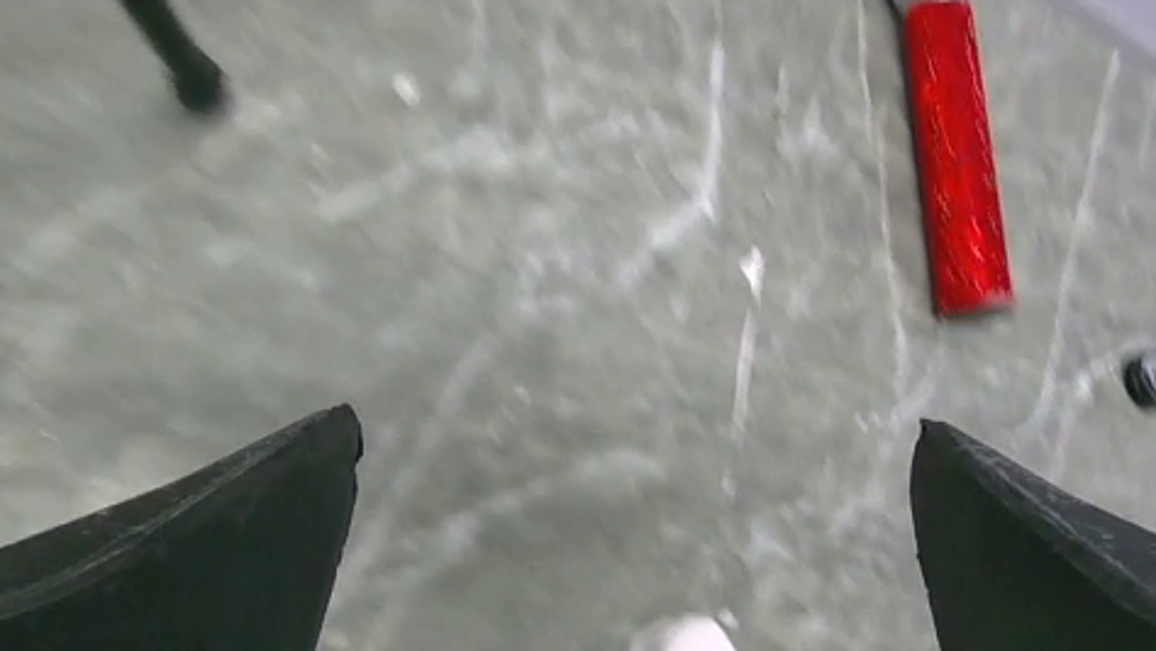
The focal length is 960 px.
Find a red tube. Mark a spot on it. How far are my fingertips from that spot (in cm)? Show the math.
Where the fingertips would meet: at (631, 439), depth: about 14.9 cm
Red tube: at (959, 149), depth: about 51.6 cm
Ahead = object depth - fingertip depth = 51.6 - 14.9 = 36.7 cm
Right of the fingertips: about 16.3 cm
Down from the fingertips: about -11.3 cm
Straight-line distance = sqrt(ahead^2 + right^2 + down^2) = sqrt(36.7^2 + 16.3^2 + (-11.3)^2) = 41.7 cm
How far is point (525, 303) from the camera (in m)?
0.397
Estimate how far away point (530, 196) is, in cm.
41.3
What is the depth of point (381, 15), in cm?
40.2
